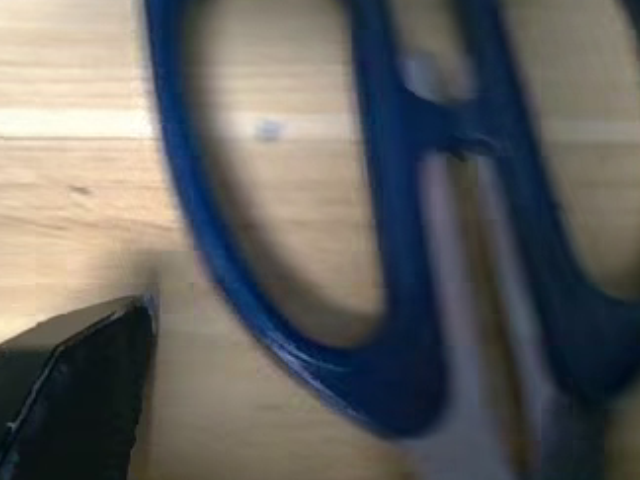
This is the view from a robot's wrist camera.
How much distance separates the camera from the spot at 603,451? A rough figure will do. ~10 centimetres
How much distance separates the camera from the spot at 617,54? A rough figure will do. ~13 centimetres
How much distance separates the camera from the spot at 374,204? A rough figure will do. ~11 centimetres
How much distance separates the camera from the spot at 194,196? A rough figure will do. ~11 centimetres
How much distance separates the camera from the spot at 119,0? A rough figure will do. ~12 centimetres
